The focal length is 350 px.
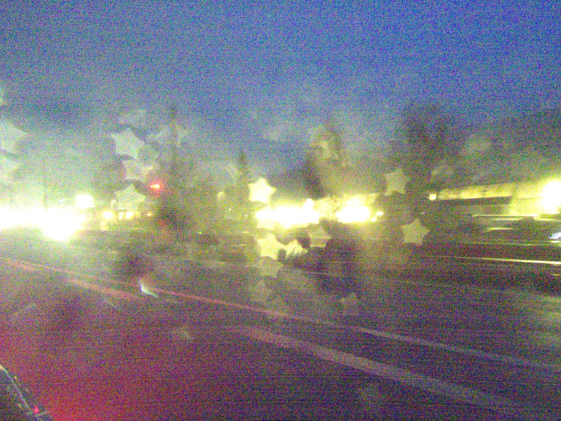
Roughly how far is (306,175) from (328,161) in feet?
19.3

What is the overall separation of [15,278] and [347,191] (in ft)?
146

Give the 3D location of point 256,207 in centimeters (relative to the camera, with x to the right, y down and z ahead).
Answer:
(-439, -62, 6621)

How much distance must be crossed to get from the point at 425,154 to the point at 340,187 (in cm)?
1247

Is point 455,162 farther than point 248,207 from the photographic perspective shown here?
No

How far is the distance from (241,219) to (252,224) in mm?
2350

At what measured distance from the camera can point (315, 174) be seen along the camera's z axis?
169 feet

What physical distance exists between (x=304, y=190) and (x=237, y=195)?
17.4 meters

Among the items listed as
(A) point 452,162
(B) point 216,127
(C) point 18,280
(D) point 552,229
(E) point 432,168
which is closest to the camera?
(B) point 216,127

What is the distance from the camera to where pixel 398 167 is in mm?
47627

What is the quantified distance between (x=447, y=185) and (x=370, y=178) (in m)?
11.5

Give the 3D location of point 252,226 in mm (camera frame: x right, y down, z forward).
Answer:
(-5019, 2839, 63825)

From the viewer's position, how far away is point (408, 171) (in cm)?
4909

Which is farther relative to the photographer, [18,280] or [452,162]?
[452,162]

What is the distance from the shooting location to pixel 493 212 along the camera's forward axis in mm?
58291

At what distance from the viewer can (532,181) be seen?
177 ft

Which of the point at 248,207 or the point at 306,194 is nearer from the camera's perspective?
the point at 306,194

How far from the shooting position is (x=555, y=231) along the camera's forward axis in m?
32.5

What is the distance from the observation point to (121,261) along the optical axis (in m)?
12.1

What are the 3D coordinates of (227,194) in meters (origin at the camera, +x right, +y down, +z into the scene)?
(-10.34, -3.09, 68.74)

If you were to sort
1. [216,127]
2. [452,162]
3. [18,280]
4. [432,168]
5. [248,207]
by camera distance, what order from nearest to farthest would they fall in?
[216,127]
[18,280]
[452,162]
[432,168]
[248,207]

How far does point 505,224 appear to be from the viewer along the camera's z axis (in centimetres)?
4314

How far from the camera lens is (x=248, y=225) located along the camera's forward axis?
63418mm
